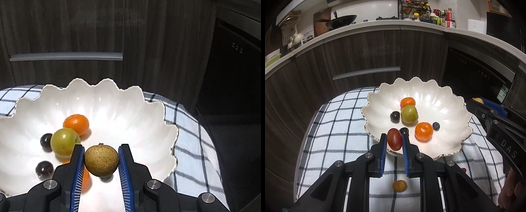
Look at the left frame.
Is point (159, 119) in front of the brown longan near (101, 161), as seen from the camera?
Answer: no
Which is closest to the camera between point (143, 43) and point (6, 138)?
Answer: The closer one is point (6, 138).
How far back from the lens is point (155, 71)?
Answer: Depth: 0.867 metres.
Distance of point (149, 38) from the lens?
Answer: 0.766 metres or so.
Let me check the distance from point (143, 43) to the brown longan near (101, 161).
Answer: Around 0.746 metres.
What margin of depth does point (137, 23) have over point (90, 190)?
Answer: The gap is 0.488 metres.
